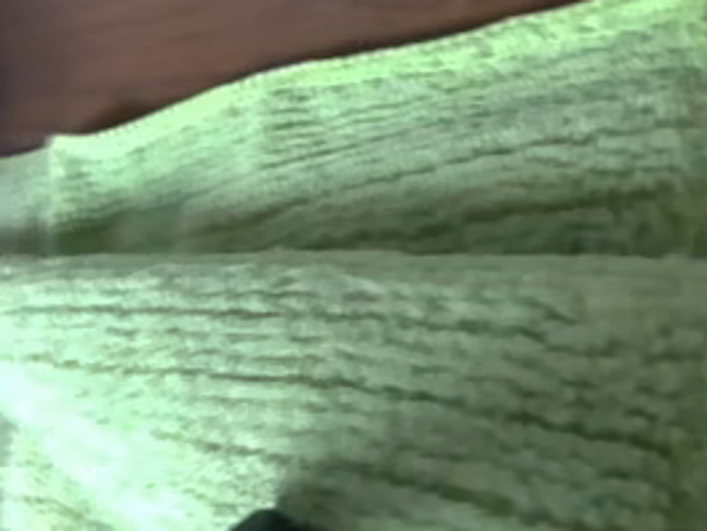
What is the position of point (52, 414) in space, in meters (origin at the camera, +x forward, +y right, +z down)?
(0.156, -0.049, 0.025)

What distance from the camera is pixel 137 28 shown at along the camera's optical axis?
0.18 meters

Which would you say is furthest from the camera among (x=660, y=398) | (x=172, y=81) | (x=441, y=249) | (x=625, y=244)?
(x=172, y=81)

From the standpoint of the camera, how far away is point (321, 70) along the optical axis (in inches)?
5.43

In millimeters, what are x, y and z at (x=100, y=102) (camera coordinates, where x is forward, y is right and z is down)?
(198, -53, -35)

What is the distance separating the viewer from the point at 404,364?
92mm

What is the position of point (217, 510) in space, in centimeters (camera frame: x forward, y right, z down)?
(11.5, -1.7, 3.1)

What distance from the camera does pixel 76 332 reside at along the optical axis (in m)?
0.15

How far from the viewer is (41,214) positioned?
0.676 feet

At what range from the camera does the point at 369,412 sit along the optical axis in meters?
0.09

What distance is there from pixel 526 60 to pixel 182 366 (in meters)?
0.06

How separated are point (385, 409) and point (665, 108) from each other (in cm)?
4.5

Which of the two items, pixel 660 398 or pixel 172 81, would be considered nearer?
pixel 660 398

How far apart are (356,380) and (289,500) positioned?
0.02 metres

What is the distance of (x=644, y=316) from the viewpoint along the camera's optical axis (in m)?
0.07

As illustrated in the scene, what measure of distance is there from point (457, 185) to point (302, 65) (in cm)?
4.2

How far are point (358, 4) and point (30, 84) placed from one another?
0.12 m

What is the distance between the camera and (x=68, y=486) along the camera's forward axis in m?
0.17

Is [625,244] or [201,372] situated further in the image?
[201,372]

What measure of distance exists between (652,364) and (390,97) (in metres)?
0.07

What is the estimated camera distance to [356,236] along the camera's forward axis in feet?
0.42

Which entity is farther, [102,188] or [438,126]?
[102,188]

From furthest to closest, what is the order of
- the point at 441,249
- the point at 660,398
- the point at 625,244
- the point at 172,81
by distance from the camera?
the point at 172,81 → the point at 441,249 → the point at 625,244 → the point at 660,398
